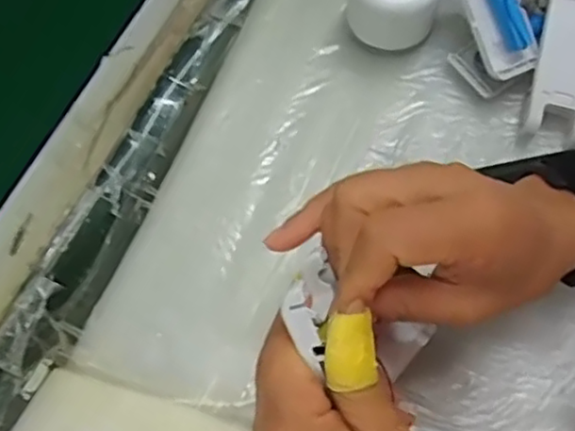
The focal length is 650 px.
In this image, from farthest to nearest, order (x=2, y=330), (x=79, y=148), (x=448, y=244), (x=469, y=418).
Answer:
(x=79, y=148) > (x=2, y=330) > (x=469, y=418) > (x=448, y=244)

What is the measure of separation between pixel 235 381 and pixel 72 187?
0.16 metres

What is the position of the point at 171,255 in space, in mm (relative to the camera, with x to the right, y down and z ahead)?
(-69, 24, 392)

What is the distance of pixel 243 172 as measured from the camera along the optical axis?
40.9 cm

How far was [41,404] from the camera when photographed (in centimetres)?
35.8

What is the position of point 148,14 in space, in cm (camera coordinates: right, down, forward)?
(-9.6, -14.0, 45.9)

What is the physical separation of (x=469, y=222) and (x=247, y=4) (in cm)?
27.4

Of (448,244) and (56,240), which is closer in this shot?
(448,244)

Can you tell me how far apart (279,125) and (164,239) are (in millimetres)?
103

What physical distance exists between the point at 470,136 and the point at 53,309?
0.904 ft

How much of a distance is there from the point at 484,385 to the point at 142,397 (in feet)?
0.61

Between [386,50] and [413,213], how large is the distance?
21.0 cm

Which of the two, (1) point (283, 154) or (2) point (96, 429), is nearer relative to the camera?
(2) point (96, 429)

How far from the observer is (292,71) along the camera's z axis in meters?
0.43

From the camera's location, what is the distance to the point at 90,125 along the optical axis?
43.0 cm

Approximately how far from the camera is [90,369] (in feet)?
1.19

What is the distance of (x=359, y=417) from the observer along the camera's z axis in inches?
9.61

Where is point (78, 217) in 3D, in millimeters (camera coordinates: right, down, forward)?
(-128, 1, 406)

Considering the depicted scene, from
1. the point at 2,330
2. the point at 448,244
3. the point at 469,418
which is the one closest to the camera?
the point at 448,244

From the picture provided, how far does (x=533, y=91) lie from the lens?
393mm

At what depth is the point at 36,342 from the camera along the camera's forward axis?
379 millimetres

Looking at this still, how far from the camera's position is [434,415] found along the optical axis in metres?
0.34
